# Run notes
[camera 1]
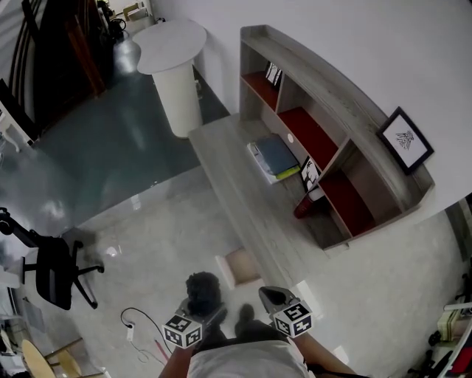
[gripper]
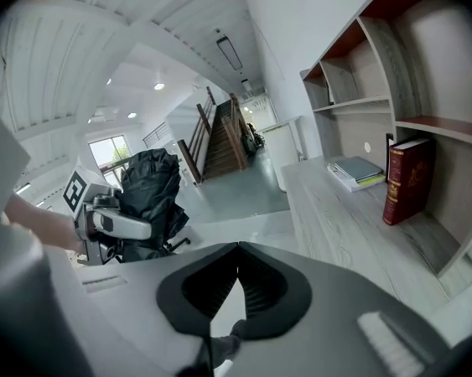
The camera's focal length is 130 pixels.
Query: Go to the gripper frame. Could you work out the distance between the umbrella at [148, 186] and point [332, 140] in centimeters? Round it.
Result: 103 centimeters
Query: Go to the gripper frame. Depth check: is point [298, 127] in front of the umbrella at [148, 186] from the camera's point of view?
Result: nope
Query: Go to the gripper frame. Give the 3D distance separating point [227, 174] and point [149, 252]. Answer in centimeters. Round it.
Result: 306 centimeters
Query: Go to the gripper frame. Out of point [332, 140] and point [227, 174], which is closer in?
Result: point [332, 140]
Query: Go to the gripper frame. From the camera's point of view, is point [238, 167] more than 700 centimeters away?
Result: nope
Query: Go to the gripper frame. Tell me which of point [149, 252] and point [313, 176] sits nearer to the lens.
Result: point [149, 252]
